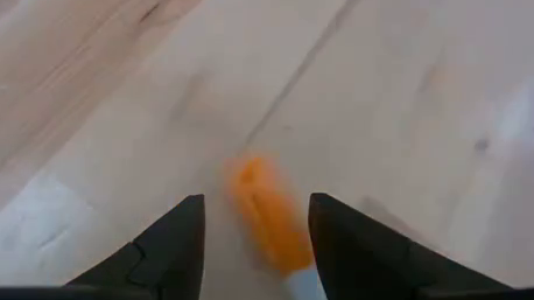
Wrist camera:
depth of the orange-capped marker at pixel (273, 220)
Report lengths in millimetres. A rough figure will do. Answer in a sentence. -> Along the camera's viewing axis, the orange-capped marker at pixel (273, 220) is 119mm out.
From the wrist camera's point of view, how high or low is the orange-capped marker at pixel (273, 220) relative to the gripper's aim, in millimetres? A rough figure will do. Answer in a sentence. -> Aligning the fingers with the orange-capped marker at pixel (273, 220), as seen in the wrist camera, takes a vertical move of 7mm down.
